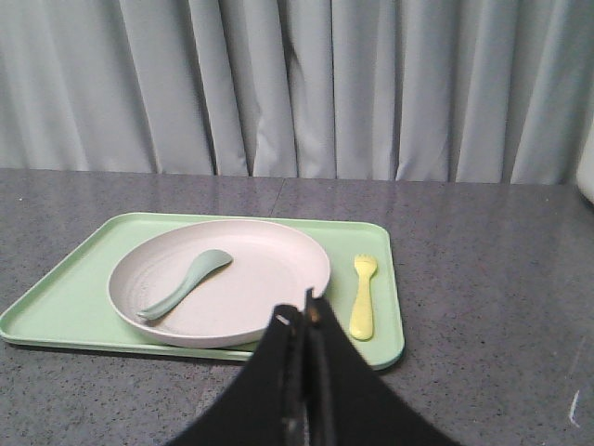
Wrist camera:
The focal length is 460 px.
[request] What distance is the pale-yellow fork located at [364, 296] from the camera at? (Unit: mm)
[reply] 470 mm
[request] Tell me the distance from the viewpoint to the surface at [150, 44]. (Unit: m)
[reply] 0.735 m
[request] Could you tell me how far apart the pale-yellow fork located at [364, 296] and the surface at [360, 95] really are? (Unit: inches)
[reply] 15.6 in
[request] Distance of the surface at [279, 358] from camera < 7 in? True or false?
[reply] True
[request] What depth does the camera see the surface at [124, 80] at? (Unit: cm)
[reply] 78.2 cm
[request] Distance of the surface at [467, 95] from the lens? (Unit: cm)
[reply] 73.0 cm
